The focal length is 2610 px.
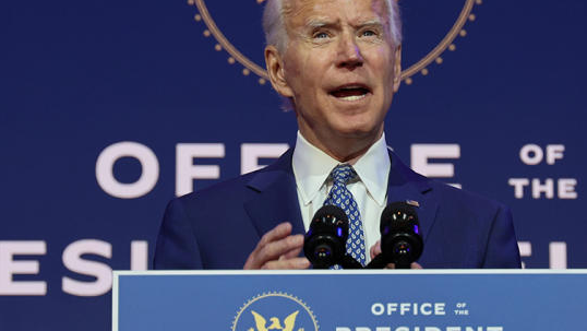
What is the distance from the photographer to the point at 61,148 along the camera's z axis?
8.32 metres

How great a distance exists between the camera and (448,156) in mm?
8330

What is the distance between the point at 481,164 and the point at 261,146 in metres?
0.71

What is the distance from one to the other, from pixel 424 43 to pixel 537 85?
39 cm

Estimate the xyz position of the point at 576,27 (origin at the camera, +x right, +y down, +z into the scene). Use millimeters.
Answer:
(924, -449, 8494)

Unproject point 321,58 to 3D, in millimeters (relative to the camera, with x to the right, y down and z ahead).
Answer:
(65, -250, 6096)

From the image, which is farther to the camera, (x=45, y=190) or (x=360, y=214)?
(x=45, y=190)

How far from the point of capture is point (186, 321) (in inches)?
157

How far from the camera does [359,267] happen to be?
178 inches

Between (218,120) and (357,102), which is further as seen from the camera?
(218,120)

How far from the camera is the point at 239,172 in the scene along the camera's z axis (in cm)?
828

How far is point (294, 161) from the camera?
6223 millimetres

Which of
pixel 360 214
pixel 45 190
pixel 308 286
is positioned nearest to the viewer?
pixel 308 286

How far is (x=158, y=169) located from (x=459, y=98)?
100 centimetres

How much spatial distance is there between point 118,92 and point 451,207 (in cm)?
261

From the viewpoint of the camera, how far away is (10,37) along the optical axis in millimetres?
8418

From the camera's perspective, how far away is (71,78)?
8385mm

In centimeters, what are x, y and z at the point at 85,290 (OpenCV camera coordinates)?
(-65, 39, 820)

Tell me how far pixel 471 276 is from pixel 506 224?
1.98 m

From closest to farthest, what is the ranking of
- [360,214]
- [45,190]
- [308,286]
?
[308,286], [360,214], [45,190]

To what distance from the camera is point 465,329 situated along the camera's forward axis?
400 centimetres

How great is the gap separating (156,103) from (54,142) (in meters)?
0.35

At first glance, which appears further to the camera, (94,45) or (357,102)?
(94,45)
